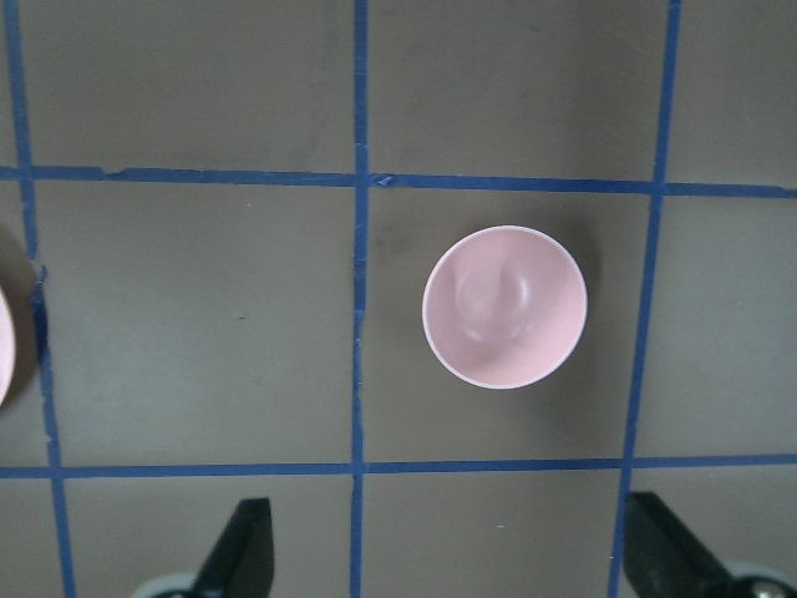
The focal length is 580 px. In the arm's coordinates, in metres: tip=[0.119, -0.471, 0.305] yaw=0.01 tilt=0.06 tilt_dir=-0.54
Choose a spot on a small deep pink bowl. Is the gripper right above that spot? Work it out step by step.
Small deep pink bowl: pixel (504, 308)
Where the gripper would land: (398, 322)
Offset right in the picture ~ 0.086 m
Offset up in the picture ~ 0.008 m
Picture right, in the arm's axes = (cos(yaw), sin(yaw)) = (cos(0.01), sin(0.01)) = (1.000, 0.010)
Picture up, in the arm's axes = (-sin(yaw), cos(yaw)) = (-0.010, 1.000)
Move = offset right * picture right + offset up * picture up = 0.086 * (1.000, 0.010) + 0.008 * (-0.010, 1.000) = (0.086, 0.009) m
Goal = tip + move = (0.119, -0.471) + (0.086, 0.009) = (0.205, -0.462) m
Length of the move = sqrt(0.086**2 + 0.009**2) = 0.086 m
Lined up (within 0.02 m)? 0.086 >= 0.02, so no
